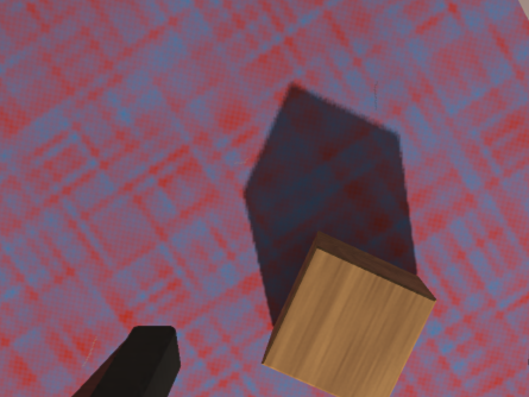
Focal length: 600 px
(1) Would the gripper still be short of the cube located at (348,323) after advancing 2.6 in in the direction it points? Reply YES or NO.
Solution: NO
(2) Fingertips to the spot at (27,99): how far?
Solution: 13.7 cm
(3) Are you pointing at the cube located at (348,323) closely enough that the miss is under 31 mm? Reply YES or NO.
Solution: YES
